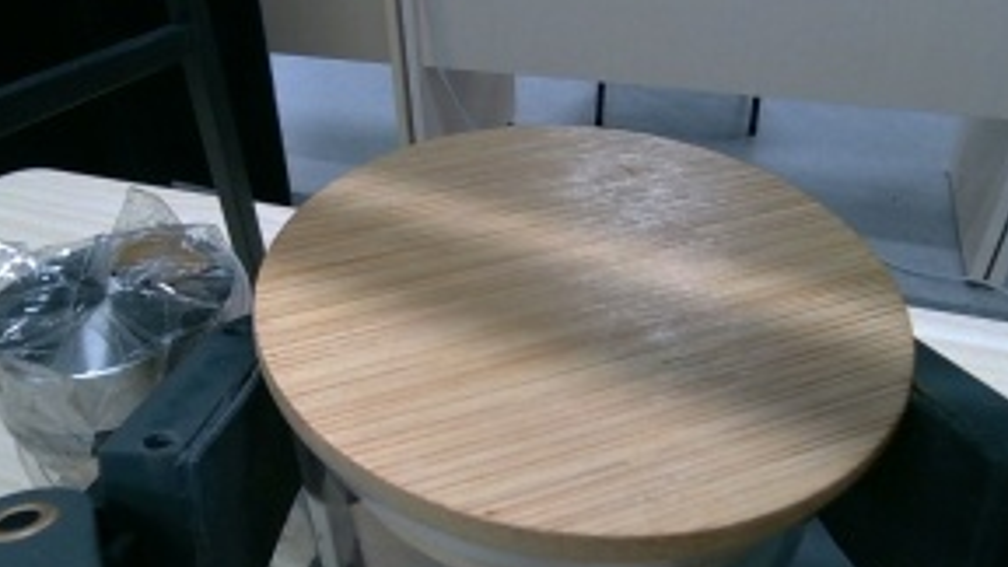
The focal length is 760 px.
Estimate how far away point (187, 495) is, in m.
0.063
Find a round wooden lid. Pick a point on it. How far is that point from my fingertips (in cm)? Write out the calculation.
Where the fingertips would meet: at (538, 349), depth: about 11.2 cm
Round wooden lid: at (579, 320), depth: about 6.5 cm
Forward = object depth - fingertip depth = 6.5 - 11.2 = -4.7 cm
Right of the fingertips: about 0.0 cm
Down from the fingertips: about -0.5 cm
Straight-line distance = sqrt(forward^2 + right^2 + down^2) = sqrt((-4.7)^2 + 0.0^2 + (-0.5)^2) = 4.7 cm
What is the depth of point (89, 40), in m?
1.129
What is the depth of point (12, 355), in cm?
14.2
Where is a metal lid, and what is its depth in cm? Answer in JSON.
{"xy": [89, 320], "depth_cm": 15.0}
